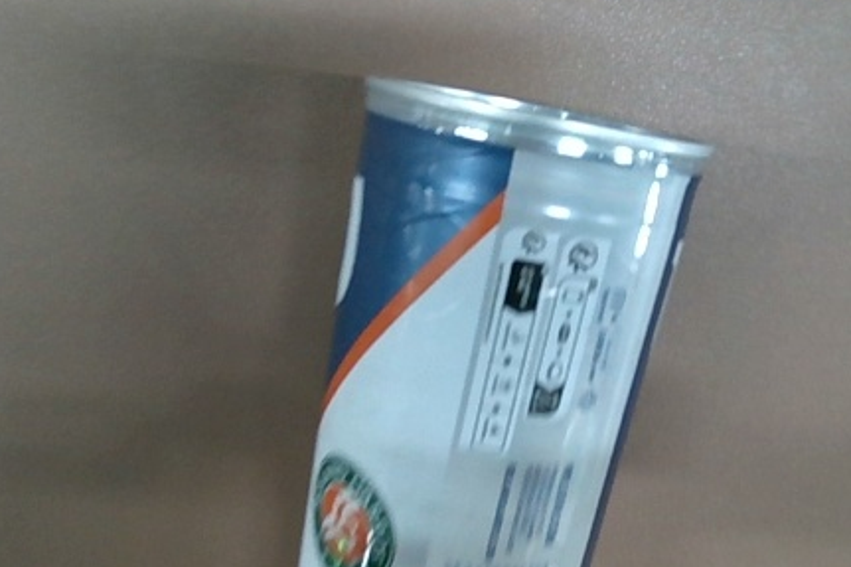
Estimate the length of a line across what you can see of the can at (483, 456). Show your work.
Actual size ≈ 6.2 cm
Edges: (318, 432), (613, 476)
Apparent size = √((613 − 318)² + (476 − 432)²) = 298 px
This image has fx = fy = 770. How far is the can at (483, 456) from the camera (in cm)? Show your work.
Distance from the camera = focal length × actual size / apparent size = 770 × 6.2 / 298 = 16.0 cm
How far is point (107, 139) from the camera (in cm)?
20.3
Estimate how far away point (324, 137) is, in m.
0.201
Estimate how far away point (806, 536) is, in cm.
23.6
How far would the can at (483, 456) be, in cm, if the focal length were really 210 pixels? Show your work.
Distance from the camera = focal length × actual size / apparent size = 210 × 6.2 / 298 = 4.4 cm
